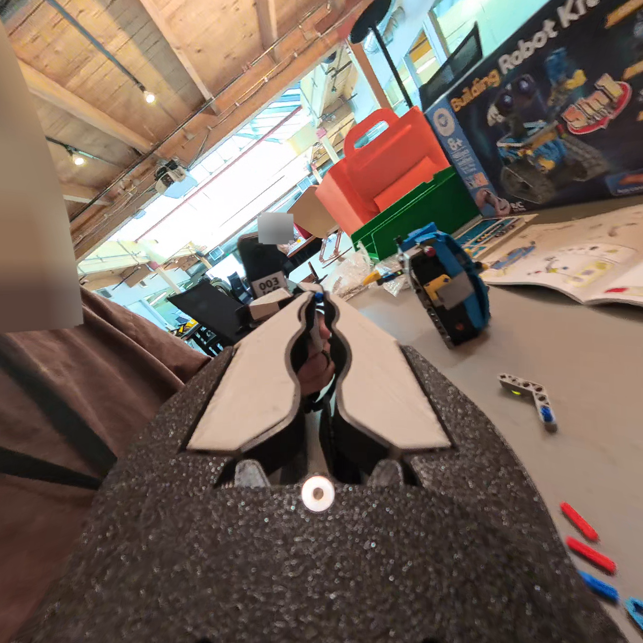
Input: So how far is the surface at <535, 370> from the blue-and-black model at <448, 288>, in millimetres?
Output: 96
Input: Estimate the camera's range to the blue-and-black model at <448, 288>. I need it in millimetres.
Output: 258
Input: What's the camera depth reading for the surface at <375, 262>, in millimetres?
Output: 618
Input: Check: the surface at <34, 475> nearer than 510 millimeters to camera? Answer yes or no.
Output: Yes
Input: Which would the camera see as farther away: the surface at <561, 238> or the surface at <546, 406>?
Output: surface at <561, 238>
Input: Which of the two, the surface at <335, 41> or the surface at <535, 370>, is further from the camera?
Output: surface at <335, 41>
